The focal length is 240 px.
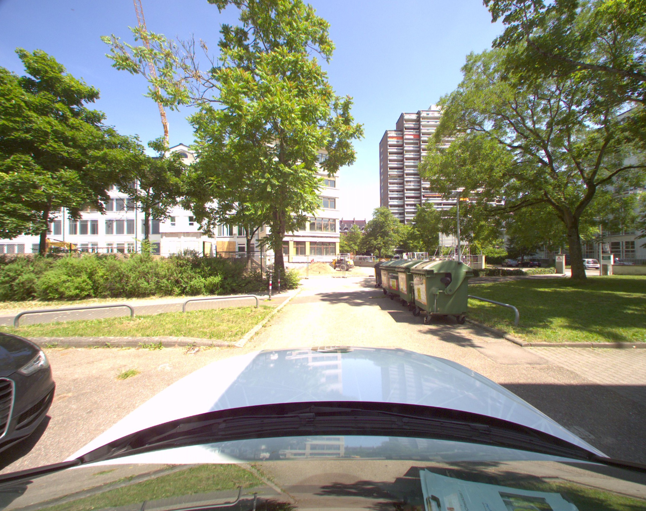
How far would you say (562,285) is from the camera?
12.0 m

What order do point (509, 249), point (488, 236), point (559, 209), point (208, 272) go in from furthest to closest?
point (509, 249) > point (488, 236) > point (559, 209) > point (208, 272)

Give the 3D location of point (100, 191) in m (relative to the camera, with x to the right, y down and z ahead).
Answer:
(-9.96, -2.68, 10.61)

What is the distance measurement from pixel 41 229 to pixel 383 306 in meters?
12.8

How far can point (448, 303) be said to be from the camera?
5.42m

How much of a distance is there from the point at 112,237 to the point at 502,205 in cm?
5745

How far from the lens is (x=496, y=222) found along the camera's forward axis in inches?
677

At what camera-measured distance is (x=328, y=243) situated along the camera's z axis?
43726 millimetres

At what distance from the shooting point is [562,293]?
9.01 metres

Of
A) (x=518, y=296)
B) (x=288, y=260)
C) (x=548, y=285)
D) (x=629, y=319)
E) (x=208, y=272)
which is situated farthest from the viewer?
(x=288, y=260)

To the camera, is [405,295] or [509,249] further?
[509,249]

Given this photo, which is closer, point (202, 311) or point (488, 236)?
point (202, 311)

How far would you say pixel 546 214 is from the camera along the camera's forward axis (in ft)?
51.4

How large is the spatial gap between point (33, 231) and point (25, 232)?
200 millimetres

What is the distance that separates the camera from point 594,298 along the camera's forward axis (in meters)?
7.80

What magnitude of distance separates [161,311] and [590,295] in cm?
1430

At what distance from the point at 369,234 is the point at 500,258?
91.5 ft

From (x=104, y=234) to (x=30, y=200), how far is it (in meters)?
46.1

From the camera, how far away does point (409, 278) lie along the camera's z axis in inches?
274

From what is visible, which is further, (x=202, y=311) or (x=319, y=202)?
(x=319, y=202)

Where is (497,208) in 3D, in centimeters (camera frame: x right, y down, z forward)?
(1098, -291, 1564)

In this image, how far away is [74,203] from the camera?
9.39 meters

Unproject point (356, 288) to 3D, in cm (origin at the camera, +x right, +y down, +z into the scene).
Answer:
(155, 185, 1314)
